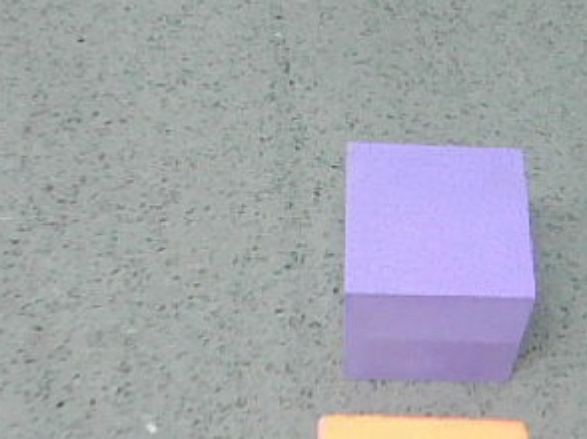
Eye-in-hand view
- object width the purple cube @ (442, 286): 5.9 cm
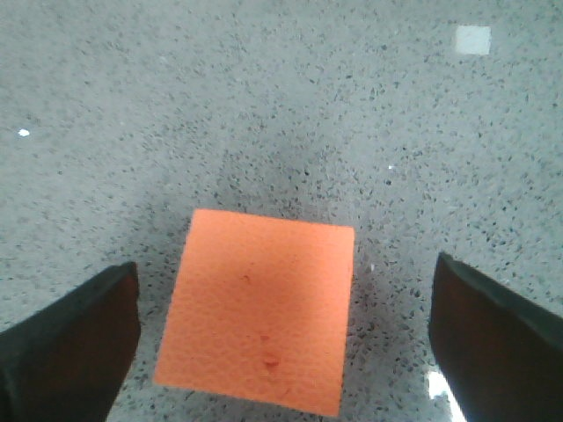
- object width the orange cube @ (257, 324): 5.9 cm
